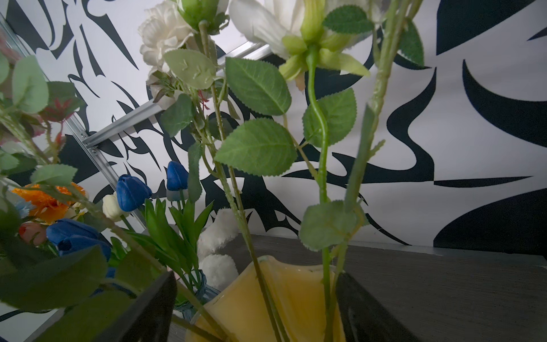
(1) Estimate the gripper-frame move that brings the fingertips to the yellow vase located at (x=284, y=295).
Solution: Right: 18 millimeters, then down: 80 millimeters, then forward: 44 millimeters
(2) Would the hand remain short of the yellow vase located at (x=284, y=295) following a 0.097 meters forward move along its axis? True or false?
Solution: False
